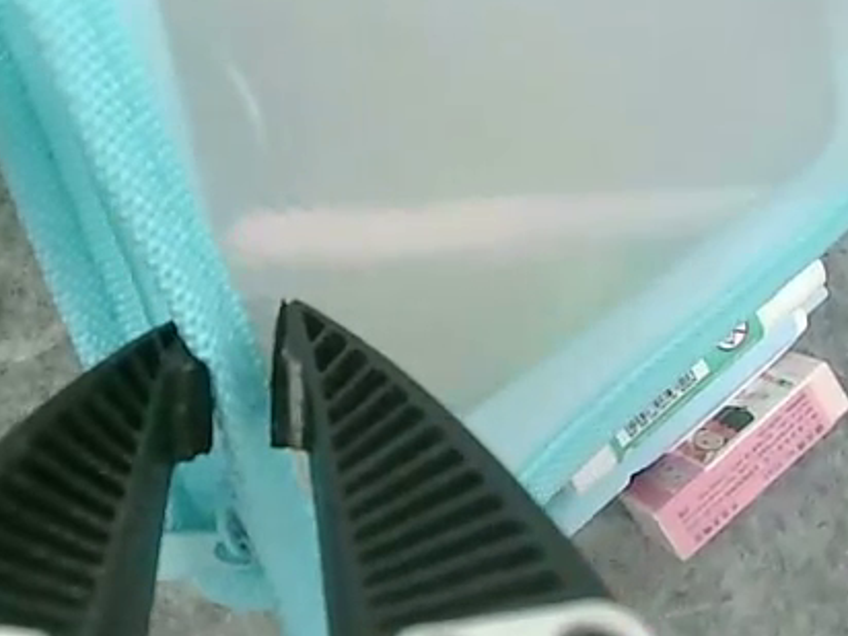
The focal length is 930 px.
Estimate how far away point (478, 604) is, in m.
0.08
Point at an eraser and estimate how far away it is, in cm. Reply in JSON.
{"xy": [739, 460], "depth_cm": 22.6}
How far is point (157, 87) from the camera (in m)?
0.11
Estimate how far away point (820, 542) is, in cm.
25.2
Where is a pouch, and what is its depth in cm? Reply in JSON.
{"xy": [503, 89], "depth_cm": 19.6}
